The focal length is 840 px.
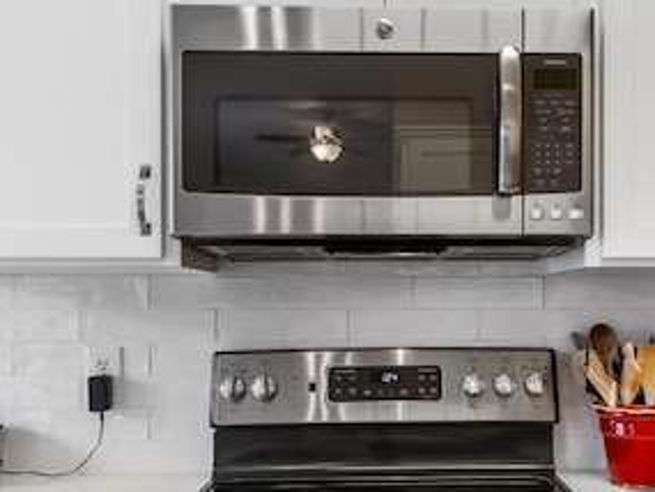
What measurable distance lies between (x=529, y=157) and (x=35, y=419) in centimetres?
121

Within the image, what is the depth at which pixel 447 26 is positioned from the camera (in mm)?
1515

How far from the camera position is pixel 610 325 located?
1831mm

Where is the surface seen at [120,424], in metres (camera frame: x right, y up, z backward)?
(-0.46, -0.40, -1.88)

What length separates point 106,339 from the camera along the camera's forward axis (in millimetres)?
1892

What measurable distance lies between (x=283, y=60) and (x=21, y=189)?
0.52 m

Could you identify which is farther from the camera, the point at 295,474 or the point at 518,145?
the point at 295,474

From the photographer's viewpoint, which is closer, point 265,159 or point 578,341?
point 265,159

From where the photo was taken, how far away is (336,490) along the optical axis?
5.59 ft

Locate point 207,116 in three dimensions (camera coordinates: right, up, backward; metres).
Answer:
(-0.21, 0.22, -1.52)

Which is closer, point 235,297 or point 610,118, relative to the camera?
point 610,118

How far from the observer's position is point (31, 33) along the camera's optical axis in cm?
158

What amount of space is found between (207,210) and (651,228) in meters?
0.80

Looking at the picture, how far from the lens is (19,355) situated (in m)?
1.90

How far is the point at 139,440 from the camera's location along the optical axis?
187cm

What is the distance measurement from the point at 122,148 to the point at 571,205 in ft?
2.65

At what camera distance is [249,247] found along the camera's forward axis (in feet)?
5.53

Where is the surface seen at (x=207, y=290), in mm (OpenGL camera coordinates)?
(-263, -103, -1892)

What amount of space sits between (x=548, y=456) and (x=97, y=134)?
112 cm

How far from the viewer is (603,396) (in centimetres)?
166

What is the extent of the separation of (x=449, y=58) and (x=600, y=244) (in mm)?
435
